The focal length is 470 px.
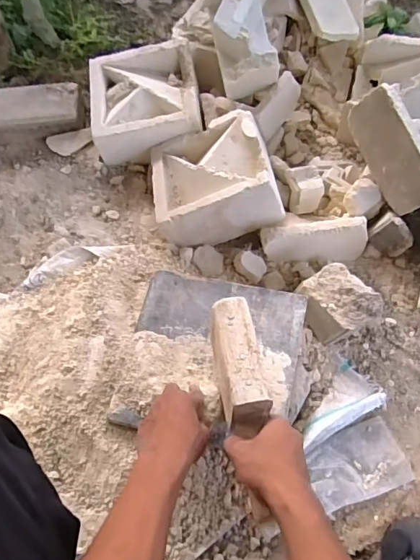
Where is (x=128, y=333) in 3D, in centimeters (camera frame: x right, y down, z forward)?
(-12.1, 8.1, 69.9)

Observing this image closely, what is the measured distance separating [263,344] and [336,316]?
0.118m

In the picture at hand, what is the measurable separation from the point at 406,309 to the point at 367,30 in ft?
2.211

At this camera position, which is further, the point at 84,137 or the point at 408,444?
the point at 84,137

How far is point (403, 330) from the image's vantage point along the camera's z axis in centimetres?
77.3

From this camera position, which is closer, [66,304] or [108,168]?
[66,304]

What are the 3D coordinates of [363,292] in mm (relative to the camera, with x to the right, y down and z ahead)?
(223, 19, 684)

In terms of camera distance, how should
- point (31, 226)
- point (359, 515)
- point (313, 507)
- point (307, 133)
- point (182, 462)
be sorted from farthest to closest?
1. point (307, 133)
2. point (31, 226)
3. point (359, 515)
4. point (182, 462)
5. point (313, 507)

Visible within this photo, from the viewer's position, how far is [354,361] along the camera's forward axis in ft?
2.439

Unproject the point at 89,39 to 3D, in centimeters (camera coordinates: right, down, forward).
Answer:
(-26.1, -51.8, 104.0)

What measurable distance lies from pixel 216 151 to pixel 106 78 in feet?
0.965

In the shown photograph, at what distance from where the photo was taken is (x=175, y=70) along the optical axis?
94.6 centimetres

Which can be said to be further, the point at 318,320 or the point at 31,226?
the point at 31,226

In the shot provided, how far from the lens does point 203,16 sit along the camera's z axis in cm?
98.2

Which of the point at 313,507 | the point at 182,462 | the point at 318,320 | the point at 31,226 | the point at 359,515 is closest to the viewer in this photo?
the point at 313,507

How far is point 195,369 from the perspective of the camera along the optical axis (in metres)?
0.669

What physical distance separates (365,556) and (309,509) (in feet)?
0.849

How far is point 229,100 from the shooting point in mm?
925

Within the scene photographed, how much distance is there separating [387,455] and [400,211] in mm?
403

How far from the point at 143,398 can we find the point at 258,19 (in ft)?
2.401

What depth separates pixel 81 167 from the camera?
94.0 centimetres

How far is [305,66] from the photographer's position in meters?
1.046

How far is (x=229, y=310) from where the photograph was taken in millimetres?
590
